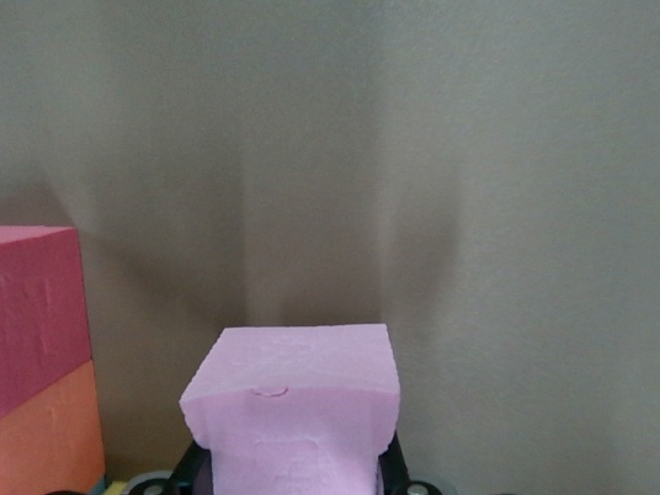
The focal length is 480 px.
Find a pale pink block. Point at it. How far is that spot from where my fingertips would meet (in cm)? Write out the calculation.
Where the fingertips would meet: pixel (297, 467), depth: about 16.4 cm
Pale pink block: pixel (292, 405), depth: about 13.1 cm
Ahead = object depth - fingertip depth = 13.1 - 16.4 = -3.3 cm
Right of the fingertips: about 0.1 cm
Down from the fingertips: about -3.0 cm
Distance = sqrt(ahead^2 + right^2 + down^2) = sqrt((-3.3)^2 + 0.1^2 + (-3.0)^2) = 4.5 cm
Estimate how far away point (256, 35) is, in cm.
17.5
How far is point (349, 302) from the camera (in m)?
0.20
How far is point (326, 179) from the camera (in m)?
0.18
